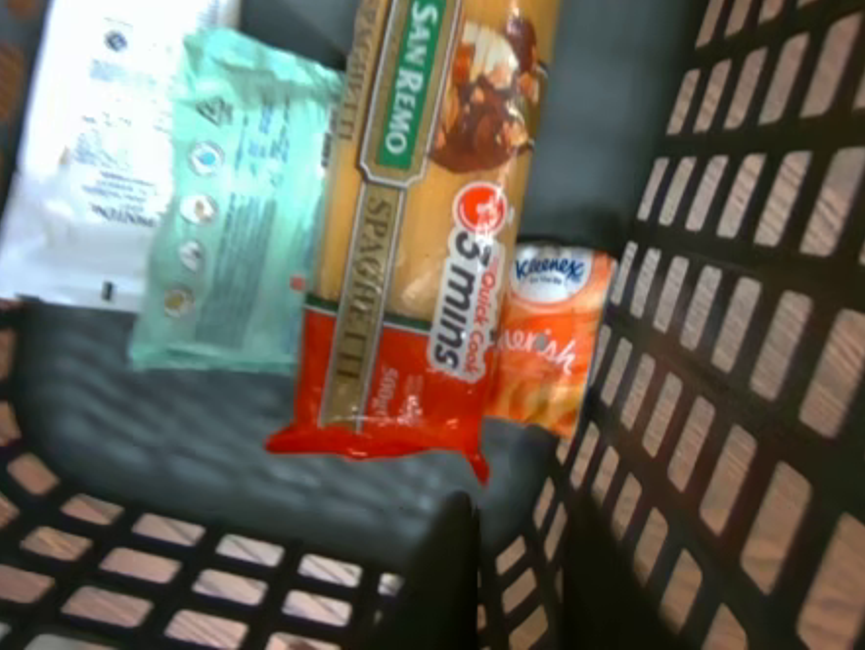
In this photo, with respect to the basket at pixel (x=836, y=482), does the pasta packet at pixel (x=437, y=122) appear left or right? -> left
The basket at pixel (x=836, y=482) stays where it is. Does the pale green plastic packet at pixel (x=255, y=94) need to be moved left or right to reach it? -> right
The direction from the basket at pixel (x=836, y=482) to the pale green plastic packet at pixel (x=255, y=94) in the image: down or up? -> up
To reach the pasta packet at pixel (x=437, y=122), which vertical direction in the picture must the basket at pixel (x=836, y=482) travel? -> up
